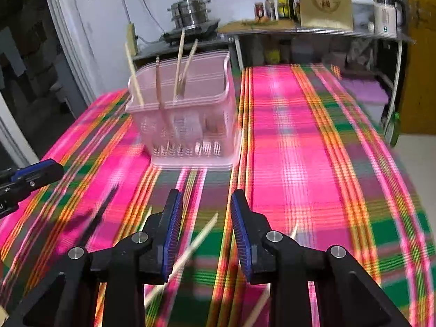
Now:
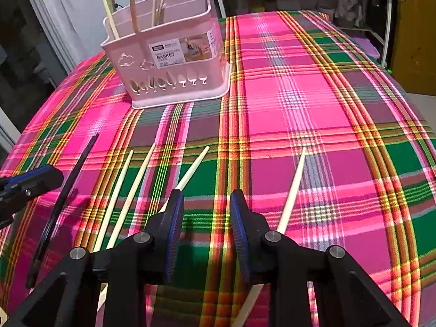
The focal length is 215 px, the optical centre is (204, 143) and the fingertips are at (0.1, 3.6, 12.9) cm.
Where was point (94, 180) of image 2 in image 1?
[115, 231]
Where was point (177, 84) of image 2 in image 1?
[193, 150]
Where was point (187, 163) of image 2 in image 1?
[198, 228]
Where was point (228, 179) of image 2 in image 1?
[231, 244]
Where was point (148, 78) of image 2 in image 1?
[167, 142]
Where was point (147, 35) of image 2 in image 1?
[170, 110]
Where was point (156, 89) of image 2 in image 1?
[175, 153]
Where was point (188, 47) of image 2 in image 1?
[206, 123]
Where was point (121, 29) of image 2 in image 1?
[145, 94]
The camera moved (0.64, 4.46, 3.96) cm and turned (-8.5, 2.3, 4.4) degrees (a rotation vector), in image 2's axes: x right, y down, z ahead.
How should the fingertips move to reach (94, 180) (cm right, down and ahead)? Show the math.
Same point in image 1: (115, 231)
Lens distortion: too large to triangulate
Estimated depth ~ 22.6 cm
Right of the camera ~ -13.0 cm
Down from the camera ~ 4.5 cm
Offset = (right, down, depth) - fingertips = (-13.0, 4.5, 22.6) - (0.1, 3.6, 12.9) = (-13.1, 0.9, 9.7) cm
Would the fingertips close on that exact spot? no
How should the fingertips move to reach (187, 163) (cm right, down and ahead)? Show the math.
Same point in image 1: (198, 228)
Lens distortion: too large to triangulate
Estimated depth ~ 20.9 cm
Right of the camera = (x - centre x) * depth / focal length = (187 - 204) * 20.9 / 215 = -1.7 cm
Down from the camera = (y - centre y) * depth / focal length = (163 - 143) * 20.9 / 215 = 1.9 cm
Offset = (right, down, depth) - fingertips = (-1.7, 1.9, 20.9) - (0.1, 3.6, 12.9) = (-1.8, -1.7, 8.0) cm
Would the fingertips close on that exact spot? no
